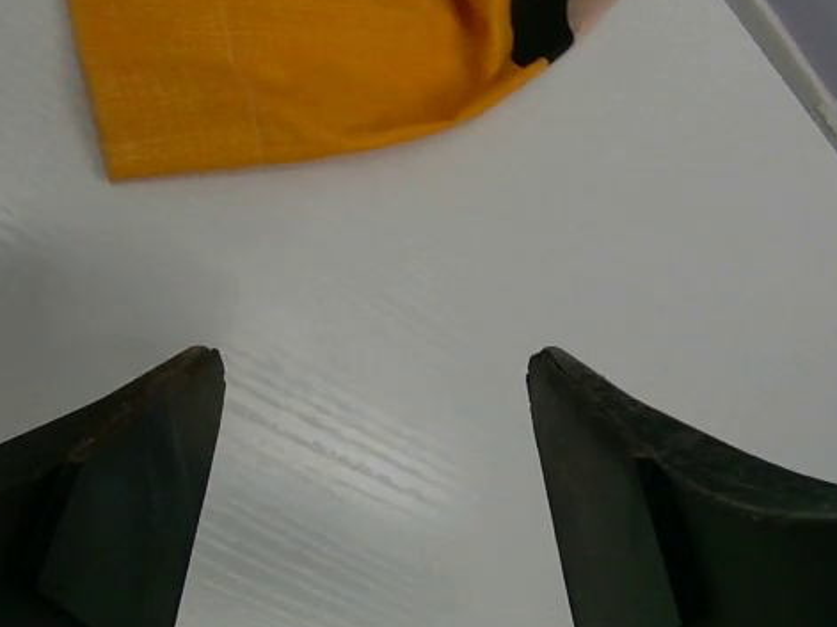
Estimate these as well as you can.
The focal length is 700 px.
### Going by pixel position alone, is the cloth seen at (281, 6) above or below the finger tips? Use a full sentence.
The cloth seen at (281, 6) appears above the finger tips in the photo.

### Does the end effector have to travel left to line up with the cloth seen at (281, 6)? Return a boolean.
true

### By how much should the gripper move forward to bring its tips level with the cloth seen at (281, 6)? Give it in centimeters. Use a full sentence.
Depth-wise, along the approach, the cloth seen at (281, 6) lies in front of the fingers by 13.6 cm.

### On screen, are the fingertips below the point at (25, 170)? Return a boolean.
True.

